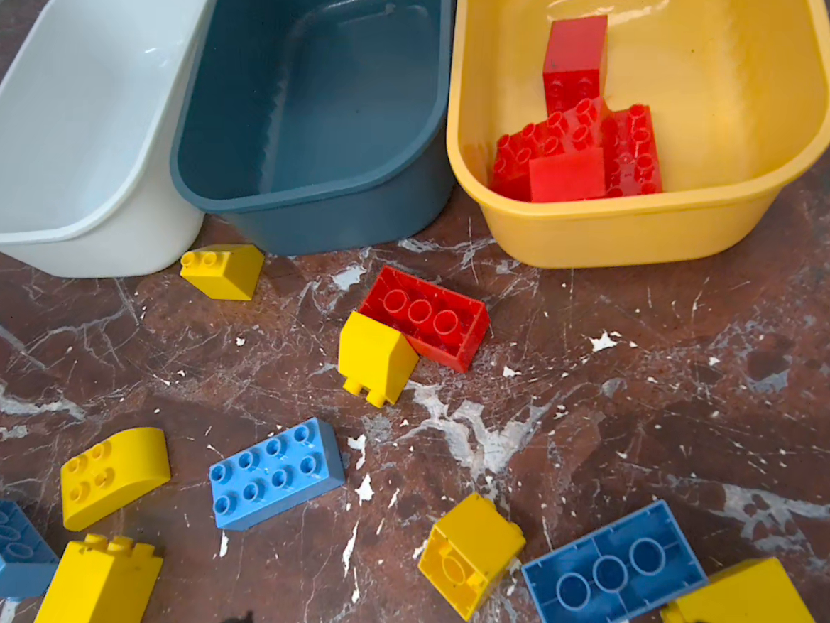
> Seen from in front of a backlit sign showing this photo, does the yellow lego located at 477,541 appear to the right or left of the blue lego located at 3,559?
right
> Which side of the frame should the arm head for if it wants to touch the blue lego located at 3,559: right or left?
left
